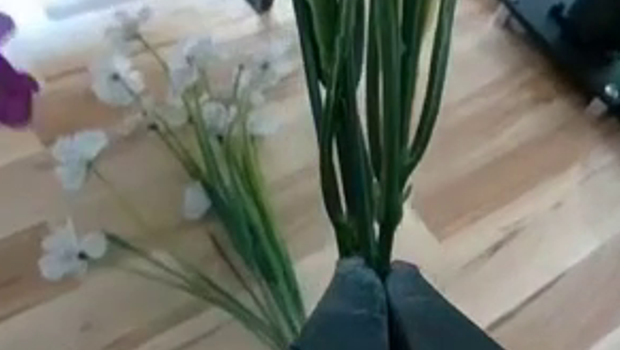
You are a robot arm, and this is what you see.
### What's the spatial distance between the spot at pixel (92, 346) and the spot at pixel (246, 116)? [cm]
Approximately 17.2 centimetres.

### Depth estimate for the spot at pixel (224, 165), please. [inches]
Approximately 16.4 inches.

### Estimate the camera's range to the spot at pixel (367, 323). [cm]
Approximately 8.3 centimetres.

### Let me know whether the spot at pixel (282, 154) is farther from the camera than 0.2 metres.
Yes.

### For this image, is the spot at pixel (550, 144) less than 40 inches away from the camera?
Yes.

